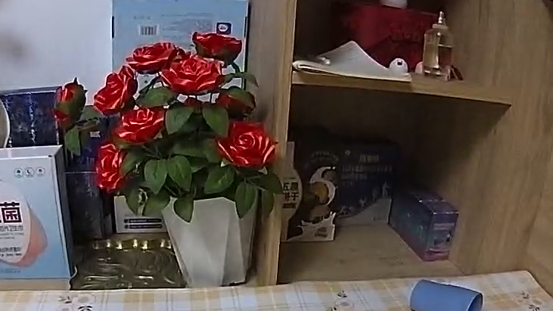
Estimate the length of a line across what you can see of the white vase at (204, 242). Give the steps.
True span ≈ 13.2 cm
Edge pixels: (172, 245), (252, 239)
Span in the image = √((252 − 172)² + (245 − 239)²) = 80 px
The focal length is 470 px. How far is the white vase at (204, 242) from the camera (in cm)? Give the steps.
Depth = focal length × true span / span in the image = 470 × 13.2 / 80 = 77.5 cm
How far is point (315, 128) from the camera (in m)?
1.021
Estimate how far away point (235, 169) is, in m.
0.661
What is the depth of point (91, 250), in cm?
90.8
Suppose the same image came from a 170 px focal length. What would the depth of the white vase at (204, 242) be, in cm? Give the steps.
Depth = focal length × true span / span in the image = 170 × 13.2 / 80 = 28.1 cm
